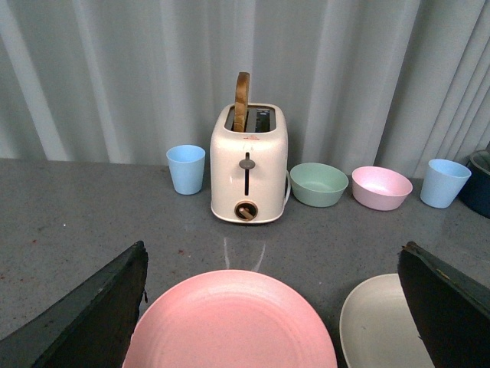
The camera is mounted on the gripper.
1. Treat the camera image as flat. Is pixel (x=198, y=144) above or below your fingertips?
above
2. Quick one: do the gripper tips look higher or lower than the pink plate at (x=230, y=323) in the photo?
higher
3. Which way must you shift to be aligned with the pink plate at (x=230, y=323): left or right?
left
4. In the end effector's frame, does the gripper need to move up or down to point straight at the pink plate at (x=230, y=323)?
down
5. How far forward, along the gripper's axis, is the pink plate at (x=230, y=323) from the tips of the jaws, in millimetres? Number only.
176
